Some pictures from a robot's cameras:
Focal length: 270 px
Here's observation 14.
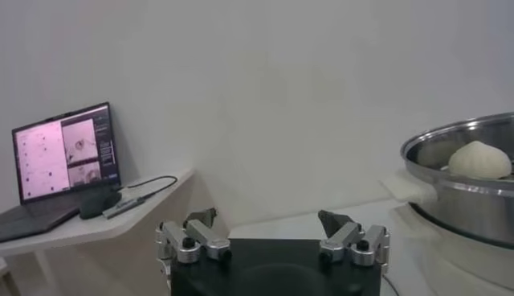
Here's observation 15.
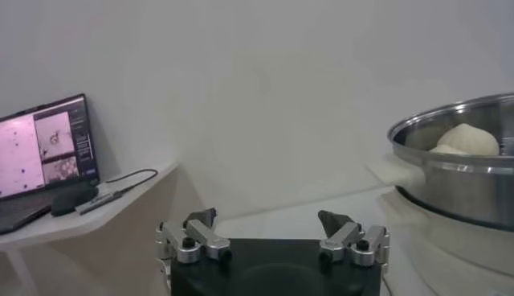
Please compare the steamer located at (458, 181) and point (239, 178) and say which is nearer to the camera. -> the steamer located at (458, 181)
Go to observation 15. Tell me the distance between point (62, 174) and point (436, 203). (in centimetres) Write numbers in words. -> eighty-seven centimetres
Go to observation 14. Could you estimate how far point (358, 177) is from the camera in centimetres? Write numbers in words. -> seventy-two centimetres
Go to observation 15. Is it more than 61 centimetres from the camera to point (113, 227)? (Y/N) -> Y
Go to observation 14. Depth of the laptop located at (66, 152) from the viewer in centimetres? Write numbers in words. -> eighty centimetres
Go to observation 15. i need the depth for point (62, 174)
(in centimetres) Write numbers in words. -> seventy-four centimetres
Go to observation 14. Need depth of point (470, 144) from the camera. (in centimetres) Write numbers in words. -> forty-three centimetres
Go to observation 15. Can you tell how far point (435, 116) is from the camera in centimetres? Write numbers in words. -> forty-five centimetres
